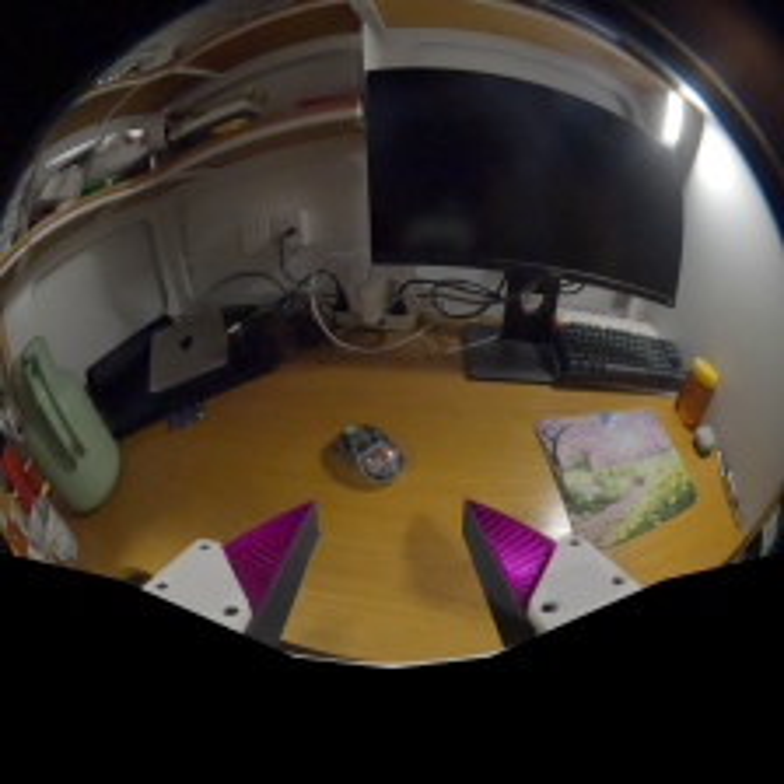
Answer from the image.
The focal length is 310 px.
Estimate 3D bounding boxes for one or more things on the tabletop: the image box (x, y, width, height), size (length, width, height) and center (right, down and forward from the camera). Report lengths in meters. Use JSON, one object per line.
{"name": "computer mouse", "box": [329, 424, 77, 62], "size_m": [0.086, 0.052, 0.029], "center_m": [-0.028, 0.077, 0.360]}

